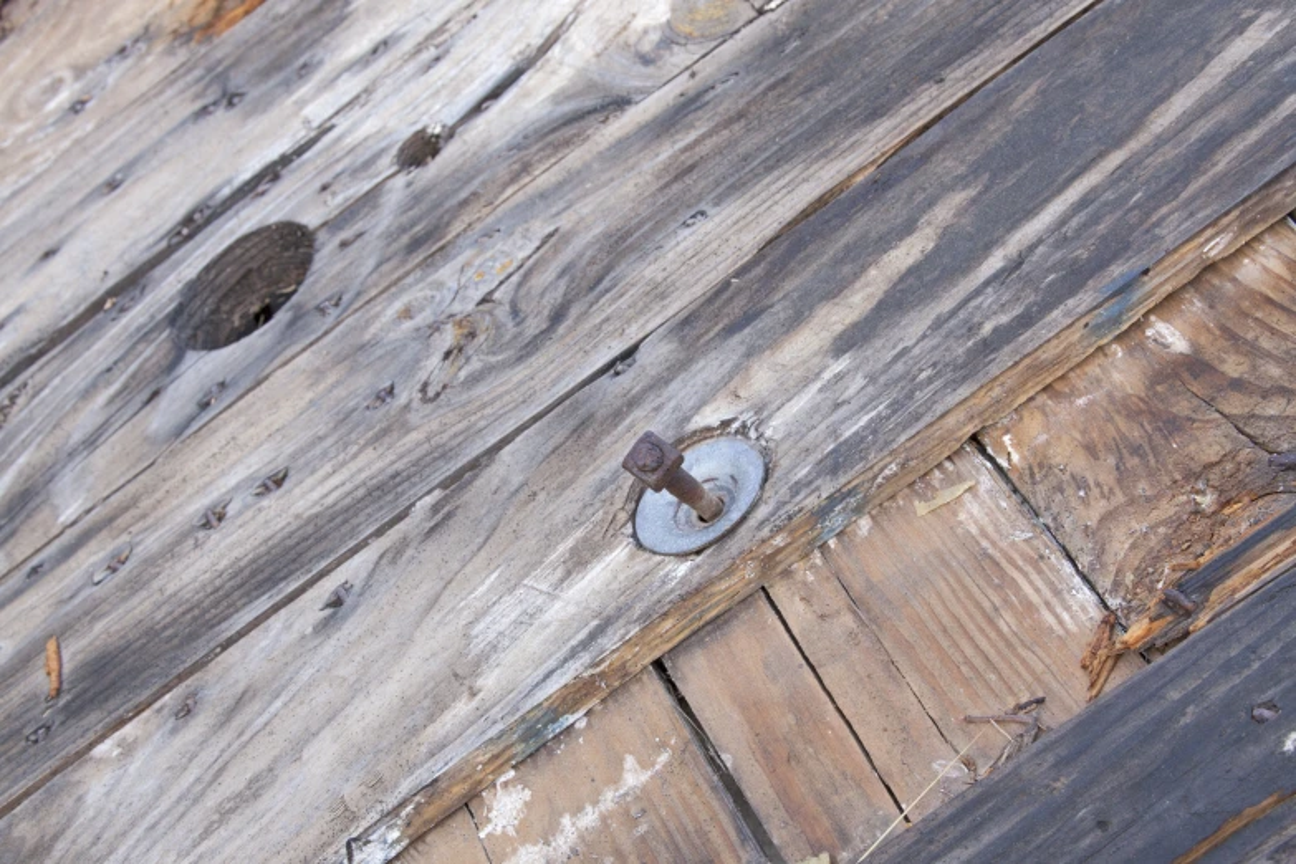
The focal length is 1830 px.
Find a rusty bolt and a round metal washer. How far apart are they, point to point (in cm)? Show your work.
Rusty bolt: at (669, 475), depth: about 79.6 cm
Round metal washer: at (720, 480), depth: about 84.3 cm
Offset across the image: about 2.4 cm
Depth offset = 84.3 - 79.6 = 4.7 cm
Total distance = sqrt(offset across the image^2 + depth offset^2) = sqrt(2.4^2 + 4.7^2) = 5.3 cm
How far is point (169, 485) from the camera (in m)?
0.993
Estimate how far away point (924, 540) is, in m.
0.809
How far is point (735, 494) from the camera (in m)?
0.834
